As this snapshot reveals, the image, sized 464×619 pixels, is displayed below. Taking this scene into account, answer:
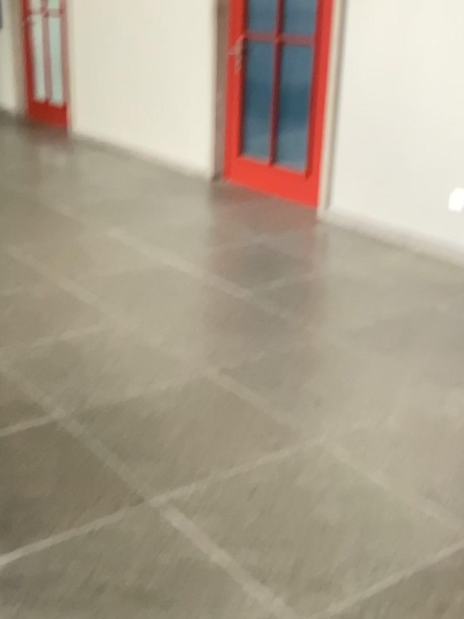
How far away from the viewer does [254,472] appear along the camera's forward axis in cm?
302

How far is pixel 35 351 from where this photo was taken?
152 inches

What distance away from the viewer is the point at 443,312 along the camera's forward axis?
4.43 metres

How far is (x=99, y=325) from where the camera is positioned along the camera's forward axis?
13.7 feet

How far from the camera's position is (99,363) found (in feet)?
12.4

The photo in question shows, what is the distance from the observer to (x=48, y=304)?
4363 mm

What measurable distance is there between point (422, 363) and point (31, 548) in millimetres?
1973

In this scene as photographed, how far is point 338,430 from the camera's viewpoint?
131 inches

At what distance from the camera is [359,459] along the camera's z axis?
10.3ft

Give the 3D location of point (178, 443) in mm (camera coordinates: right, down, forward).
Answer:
(-191, 476, 3177)

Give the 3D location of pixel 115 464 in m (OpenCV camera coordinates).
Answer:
(-0.40, 0.53, 3.03)

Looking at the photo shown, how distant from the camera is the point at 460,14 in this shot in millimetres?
4740

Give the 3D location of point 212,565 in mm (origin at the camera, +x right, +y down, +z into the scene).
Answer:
(-57, 720, 2533)

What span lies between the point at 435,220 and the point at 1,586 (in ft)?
11.2
